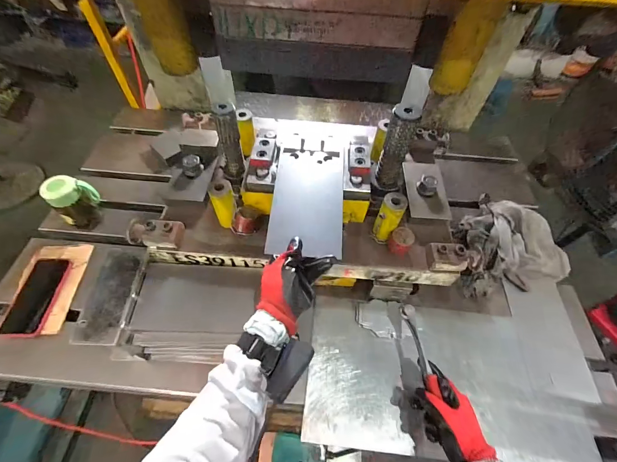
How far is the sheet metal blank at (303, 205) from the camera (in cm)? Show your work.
Endpoints: (306, 151), (306, 256)
Real span ≈ 18.2 cm
Apparent span = 256 − 151 = 105 px
Focal length ≈ 300 px
Distance = focal length × real span ÷ apparent span = 300 × 18.2 ÷ 105 = 52.0 cm
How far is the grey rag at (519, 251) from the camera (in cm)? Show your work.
Endpoints: (463, 272), (570, 272)
Real span ≈ 24.6 cm
Apparent span = 570 − 463 = 107 px
Distance = focal length × real span ÷ apparent span = 300 × 24.6 ÷ 107 = 69.0 cm
